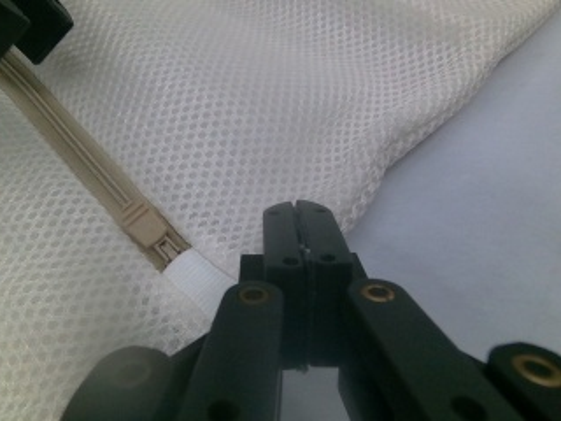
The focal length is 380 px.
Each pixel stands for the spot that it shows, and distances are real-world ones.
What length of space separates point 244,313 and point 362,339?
0.065ft

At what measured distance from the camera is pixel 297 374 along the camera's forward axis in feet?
0.334

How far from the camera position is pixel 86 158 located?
12.8cm

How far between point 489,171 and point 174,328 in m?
0.131

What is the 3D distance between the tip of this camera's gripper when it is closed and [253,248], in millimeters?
12

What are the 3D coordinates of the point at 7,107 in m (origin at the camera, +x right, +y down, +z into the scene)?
(-0.108, -0.041, 0.144)

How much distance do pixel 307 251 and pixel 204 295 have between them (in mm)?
32

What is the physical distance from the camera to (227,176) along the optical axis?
0.423 ft

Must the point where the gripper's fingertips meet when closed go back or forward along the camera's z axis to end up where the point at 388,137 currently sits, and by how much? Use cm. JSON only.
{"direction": "forward", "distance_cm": 2.2}

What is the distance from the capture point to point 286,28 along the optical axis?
18.0cm

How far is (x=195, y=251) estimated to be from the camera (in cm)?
10.7

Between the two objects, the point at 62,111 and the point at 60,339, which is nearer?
the point at 60,339

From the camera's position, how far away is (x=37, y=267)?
9.8 cm

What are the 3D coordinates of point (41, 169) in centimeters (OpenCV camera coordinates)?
(-8.1, -1.4, 12.5)

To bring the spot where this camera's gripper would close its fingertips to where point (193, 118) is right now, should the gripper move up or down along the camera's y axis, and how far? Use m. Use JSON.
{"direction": "up", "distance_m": 0.042}

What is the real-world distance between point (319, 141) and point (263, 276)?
77 millimetres

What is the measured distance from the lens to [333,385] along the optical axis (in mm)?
105

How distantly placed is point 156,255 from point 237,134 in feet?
0.199

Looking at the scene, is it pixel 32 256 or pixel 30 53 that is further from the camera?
pixel 30 53

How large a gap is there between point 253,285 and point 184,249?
1.65 inches

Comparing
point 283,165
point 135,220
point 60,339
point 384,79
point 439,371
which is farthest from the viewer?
point 384,79

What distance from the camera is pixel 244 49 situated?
168 millimetres

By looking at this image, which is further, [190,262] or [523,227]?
[523,227]

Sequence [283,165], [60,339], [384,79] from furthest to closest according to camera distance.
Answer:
[384,79] → [283,165] → [60,339]

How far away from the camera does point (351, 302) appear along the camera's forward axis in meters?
0.068

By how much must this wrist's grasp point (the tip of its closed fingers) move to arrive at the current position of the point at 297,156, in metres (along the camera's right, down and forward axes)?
(0.003, -0.026, 0.025)

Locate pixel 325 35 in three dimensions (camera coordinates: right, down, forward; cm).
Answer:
(2.0, -8.1, 17.7)
